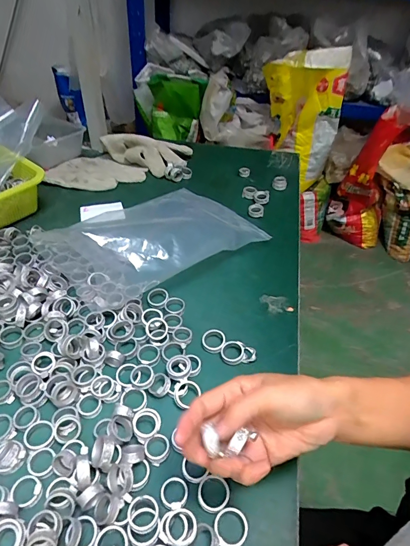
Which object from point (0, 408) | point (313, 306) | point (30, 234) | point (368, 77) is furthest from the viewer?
point (368, 77)

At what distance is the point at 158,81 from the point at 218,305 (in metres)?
1.75

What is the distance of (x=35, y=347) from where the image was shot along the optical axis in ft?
1.36

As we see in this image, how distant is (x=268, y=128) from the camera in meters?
1.78

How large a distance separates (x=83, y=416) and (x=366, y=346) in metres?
1.25

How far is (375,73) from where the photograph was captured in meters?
1.64

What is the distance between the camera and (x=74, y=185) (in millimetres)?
685

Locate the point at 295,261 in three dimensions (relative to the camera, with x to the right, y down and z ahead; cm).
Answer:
(14.2, -1.8, 55.5)

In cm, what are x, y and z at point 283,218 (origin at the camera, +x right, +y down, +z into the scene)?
(14.2, -9.9, 64.2)

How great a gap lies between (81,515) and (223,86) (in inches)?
66.22

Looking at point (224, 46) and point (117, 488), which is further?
point (224, 46)

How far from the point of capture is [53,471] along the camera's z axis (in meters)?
0.32

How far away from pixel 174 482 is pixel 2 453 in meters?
0.16

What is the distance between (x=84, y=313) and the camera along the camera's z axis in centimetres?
45.0

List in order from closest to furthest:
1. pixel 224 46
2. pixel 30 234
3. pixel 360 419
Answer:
pixel 360 419 < pixel 30 234 < pixel 224 46

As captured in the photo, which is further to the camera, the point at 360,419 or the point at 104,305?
the point at 104,305

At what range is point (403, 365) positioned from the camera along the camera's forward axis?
1314 millimetres

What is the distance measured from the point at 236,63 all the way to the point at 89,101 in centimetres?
165.4

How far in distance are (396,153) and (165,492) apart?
182.6cm

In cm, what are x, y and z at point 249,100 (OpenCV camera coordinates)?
(22.2, -85.6, 175.3)

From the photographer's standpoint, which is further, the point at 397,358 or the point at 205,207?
the point at 397,358

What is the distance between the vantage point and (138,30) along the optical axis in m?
1.87

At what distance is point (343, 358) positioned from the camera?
4.400 feet
